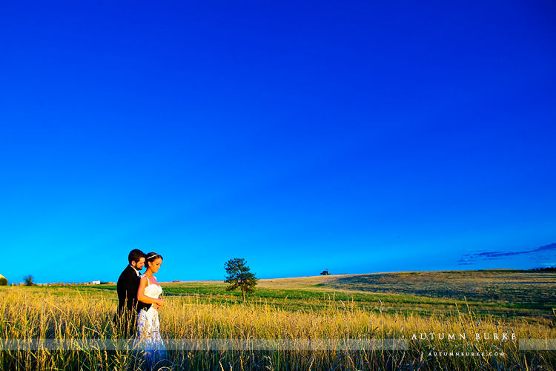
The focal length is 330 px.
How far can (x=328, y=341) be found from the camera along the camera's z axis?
5406 millimetres

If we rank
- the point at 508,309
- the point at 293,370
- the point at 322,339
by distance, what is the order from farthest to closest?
the point at 508,309
the point at 322,339
the point at 293,370

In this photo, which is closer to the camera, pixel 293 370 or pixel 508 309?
pixel 293 370

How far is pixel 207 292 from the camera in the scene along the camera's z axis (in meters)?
43.8

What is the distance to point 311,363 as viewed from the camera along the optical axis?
4.68 metres

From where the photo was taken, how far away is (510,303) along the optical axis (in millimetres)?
34750

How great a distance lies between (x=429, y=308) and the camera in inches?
1181

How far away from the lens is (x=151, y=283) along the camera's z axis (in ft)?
20.2

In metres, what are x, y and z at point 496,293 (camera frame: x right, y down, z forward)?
(28.43, 14.05, 43.31)

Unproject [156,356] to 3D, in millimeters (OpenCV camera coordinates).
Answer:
(-1908, 2689, 5234)

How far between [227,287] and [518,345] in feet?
127

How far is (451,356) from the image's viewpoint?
5.35 metres

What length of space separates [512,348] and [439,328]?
1.45 meters

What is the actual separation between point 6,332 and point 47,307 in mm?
3892

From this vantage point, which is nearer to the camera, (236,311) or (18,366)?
(18,366)

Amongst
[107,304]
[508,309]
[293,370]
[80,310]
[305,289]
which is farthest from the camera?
[305,289]

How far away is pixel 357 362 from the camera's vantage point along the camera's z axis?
480 centimetres

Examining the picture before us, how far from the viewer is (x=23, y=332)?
18.1 ft

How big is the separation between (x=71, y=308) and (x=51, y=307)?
48 centimetres

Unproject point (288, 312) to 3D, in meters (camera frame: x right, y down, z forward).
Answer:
(0.30, 3.59, 9.39)

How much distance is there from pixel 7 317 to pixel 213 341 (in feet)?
19.0

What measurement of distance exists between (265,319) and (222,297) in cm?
2990

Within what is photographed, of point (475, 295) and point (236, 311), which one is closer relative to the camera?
point (236, 311)
